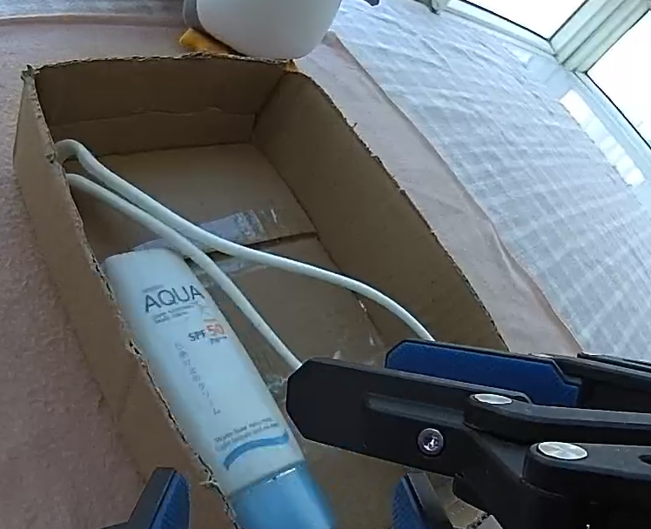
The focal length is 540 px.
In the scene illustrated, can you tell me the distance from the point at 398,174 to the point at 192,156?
0.601 feet

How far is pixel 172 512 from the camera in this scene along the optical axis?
0.330 ft

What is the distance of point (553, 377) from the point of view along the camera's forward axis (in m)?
0.140

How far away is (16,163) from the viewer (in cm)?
23.6

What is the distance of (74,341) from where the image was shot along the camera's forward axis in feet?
0.693

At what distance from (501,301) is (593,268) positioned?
0.796 feet

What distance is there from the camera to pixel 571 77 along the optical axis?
1.371 metres

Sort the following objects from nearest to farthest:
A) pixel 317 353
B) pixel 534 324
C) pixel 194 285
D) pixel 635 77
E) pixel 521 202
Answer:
pixel 194 285 → pixel 317 353 → pixel 534 324 → pixel 521 202 → pixel 635 77

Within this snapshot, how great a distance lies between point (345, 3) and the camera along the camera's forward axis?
0.663 metres

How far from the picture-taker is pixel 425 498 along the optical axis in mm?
97

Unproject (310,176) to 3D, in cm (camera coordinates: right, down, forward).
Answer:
(-0.9, -5.4, 32.4)

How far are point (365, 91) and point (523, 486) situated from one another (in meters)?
0.479

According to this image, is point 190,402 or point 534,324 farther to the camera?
point 534,324

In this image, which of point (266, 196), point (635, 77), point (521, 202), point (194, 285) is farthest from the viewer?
point (635, 77)

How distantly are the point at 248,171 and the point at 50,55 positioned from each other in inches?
6.47

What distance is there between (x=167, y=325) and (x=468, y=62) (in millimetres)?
740

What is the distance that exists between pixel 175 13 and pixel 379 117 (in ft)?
0.675

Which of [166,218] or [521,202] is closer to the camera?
[166,218]

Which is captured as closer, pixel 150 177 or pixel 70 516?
pixel 70 516

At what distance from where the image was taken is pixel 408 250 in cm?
28.9

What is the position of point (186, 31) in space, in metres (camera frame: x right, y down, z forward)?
(-0.106, -0.188, 0.388)

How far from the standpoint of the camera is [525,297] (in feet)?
1.414

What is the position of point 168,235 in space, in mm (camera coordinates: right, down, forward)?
(-69, -14, 231)
